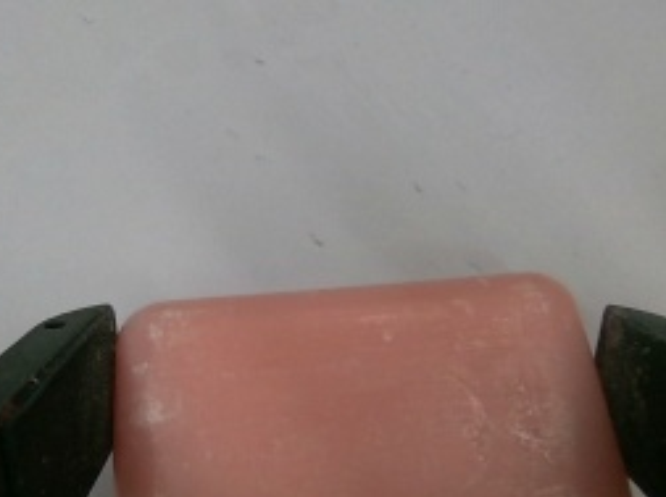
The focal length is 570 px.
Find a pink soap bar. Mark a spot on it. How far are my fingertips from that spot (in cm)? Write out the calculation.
Where the fingertips would meet: at (352, 348), depth ~ 11.2 cm
Pink soap bar: at (367, 461), depth ~ 7.5 cm
Ahead = object depth - fingertip depth = 7.5 - 11.2 = -3.7 cm
Right of the fingertips ~ -0.1 cm
Down from the fingertips ~ 1.3 cm
Straight-line distance = sqrt(ahead**2 + right**2 + down**2) = sqrt((-3.7)**2 + (-0.1)**2 + 1.3**2) = 3.9 cm
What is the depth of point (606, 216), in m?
0.131
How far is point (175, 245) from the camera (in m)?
0.127
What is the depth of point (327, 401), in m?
0.077
